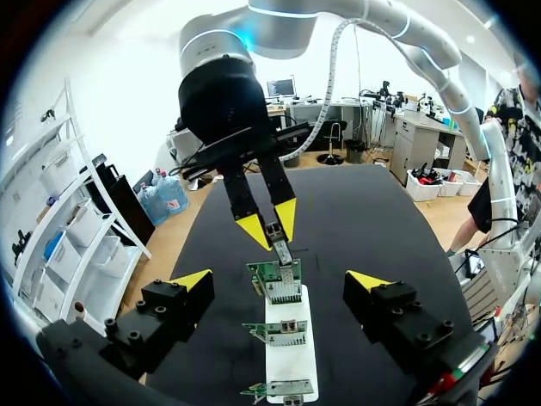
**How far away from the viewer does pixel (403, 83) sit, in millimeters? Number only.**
1886

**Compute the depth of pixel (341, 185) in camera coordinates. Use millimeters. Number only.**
558

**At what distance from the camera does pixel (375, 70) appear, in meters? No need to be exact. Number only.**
1.93

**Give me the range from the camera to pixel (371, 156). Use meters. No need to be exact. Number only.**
2.28

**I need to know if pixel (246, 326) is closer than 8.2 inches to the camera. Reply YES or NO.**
YES

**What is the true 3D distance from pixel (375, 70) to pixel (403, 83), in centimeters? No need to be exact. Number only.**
56

